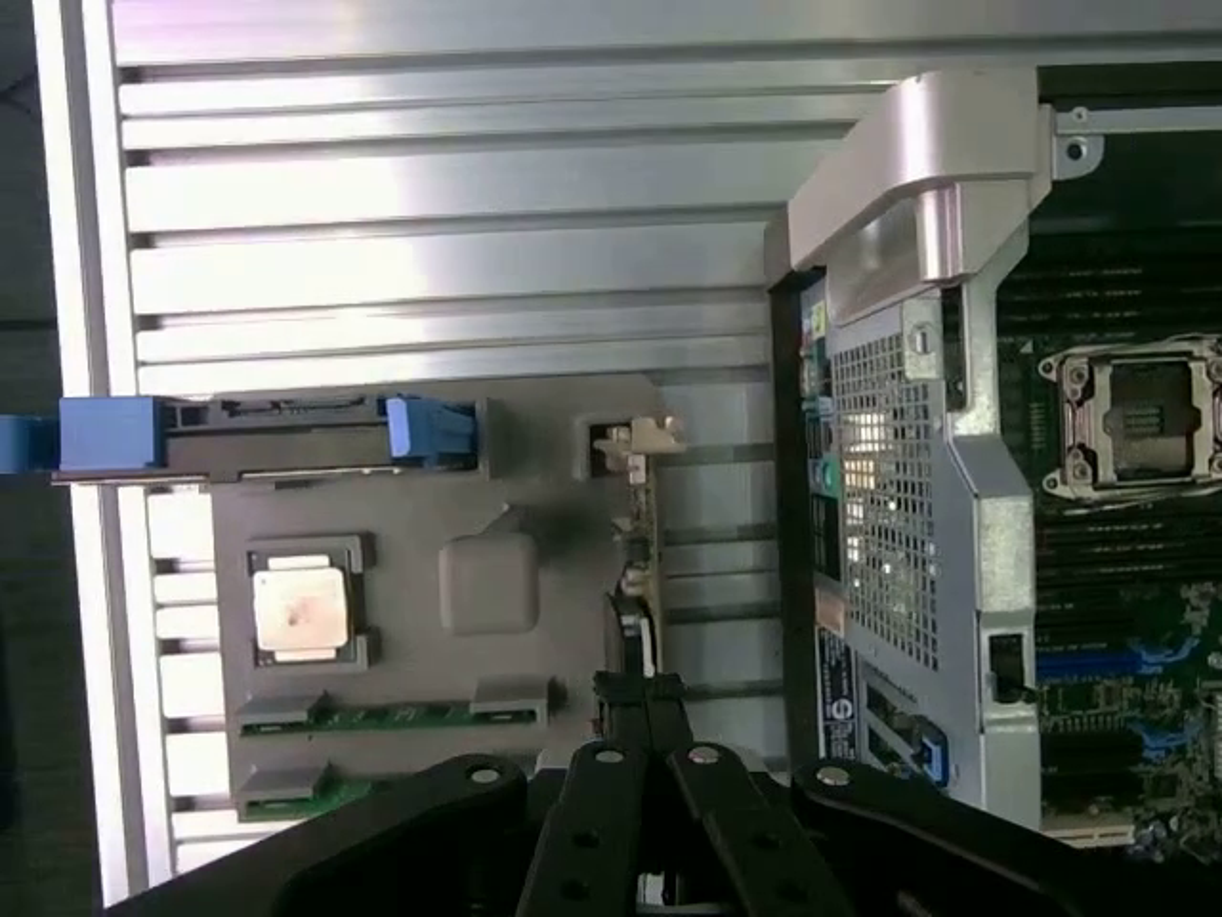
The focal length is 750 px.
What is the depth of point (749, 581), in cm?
38.0
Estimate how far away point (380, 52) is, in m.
0.366
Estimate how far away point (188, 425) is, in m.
0.216
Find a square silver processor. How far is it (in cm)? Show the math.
Pixel: (298, 602)
Edges: (256, 617), (348, 611)
Span in the image = √((348 − 256)² + (617 − 611)²) = 92 px
Physical span ≈ 4.3 cm
Depth = focal length × physical span / span in the image = 750 × 4.3 / 92 = 35.1 cm
